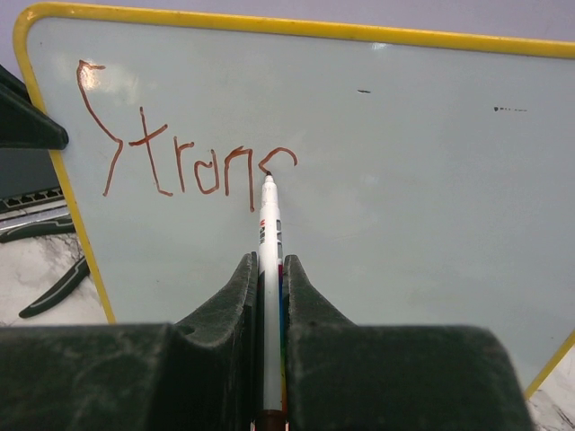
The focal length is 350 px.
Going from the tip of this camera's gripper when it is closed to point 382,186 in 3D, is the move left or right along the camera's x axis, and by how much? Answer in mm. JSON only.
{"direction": "right", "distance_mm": 56}

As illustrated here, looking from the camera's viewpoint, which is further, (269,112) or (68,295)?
(68,295)

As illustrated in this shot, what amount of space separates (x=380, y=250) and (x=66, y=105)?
19.6 centimetres

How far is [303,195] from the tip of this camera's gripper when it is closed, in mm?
65

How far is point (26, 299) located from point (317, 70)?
382mm

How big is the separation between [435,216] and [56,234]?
422 mm

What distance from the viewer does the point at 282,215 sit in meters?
0.21

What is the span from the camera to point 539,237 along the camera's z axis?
200mm

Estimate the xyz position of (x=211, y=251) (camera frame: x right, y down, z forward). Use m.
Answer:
(-0.053, 0.022, 0.235)

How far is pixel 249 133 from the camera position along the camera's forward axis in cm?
18.6

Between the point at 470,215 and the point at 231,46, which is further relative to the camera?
the point at 470,215

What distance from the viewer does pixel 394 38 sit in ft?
0.50

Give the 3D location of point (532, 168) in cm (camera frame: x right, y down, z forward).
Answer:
(12.4, -2.6, 17.9)

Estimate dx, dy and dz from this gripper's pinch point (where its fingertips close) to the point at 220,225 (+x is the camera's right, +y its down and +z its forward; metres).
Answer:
(-0.038, -0.015, 0.073)

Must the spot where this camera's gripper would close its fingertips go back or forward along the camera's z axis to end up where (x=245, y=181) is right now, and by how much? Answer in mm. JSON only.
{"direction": "forward", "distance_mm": 53}

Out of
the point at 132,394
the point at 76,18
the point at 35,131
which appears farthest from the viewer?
the point at 35,131

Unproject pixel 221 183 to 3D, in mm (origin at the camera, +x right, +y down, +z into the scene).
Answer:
(-40, -20, 205)

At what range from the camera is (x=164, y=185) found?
20.9cm

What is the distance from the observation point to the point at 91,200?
8.66 inches

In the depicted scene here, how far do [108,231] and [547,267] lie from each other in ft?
0.92

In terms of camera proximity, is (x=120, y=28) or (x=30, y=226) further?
(x=30, y=226)

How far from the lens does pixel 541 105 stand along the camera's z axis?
0.16 m

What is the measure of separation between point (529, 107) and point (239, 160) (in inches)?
5.72

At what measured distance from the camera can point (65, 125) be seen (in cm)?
19.3

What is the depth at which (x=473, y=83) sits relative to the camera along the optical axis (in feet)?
0.53

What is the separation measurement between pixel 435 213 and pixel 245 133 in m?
0.12

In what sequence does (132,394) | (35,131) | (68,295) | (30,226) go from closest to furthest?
(132,394)
(35,131)
(68,295)
(30,226)
